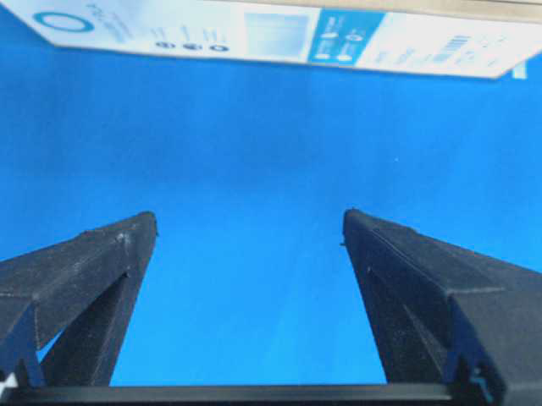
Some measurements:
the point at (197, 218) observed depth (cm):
24.5
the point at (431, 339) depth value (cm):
12.7
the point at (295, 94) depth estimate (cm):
24.8
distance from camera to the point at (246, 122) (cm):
24.8
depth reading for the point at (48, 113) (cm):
24.7
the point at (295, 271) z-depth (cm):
24.3
